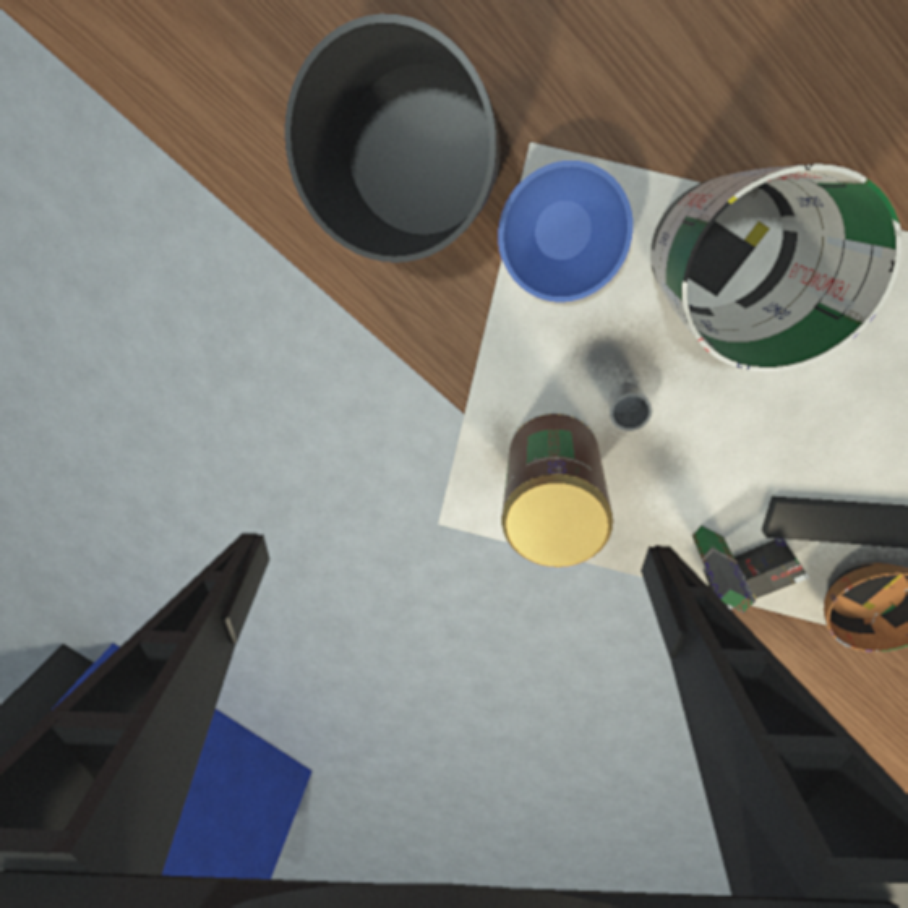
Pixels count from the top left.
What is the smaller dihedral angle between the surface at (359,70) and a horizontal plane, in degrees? 87°
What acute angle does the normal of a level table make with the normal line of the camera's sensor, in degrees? 28°
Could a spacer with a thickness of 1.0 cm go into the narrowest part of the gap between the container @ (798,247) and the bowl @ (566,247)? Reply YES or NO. YES
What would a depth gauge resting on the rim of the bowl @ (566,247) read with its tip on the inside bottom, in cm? 2.8 cm
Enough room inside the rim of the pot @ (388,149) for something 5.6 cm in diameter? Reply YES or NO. YES
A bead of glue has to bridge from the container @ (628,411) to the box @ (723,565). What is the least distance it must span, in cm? 12.1 cm
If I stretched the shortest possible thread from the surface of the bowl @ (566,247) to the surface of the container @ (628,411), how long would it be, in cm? 7.9 cm
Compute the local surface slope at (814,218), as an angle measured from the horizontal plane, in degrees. 87°
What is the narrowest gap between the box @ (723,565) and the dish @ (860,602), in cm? 9.1 cm
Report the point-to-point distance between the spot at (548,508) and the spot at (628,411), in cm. 12.6 cm
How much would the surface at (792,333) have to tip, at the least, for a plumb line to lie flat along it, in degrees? 2°
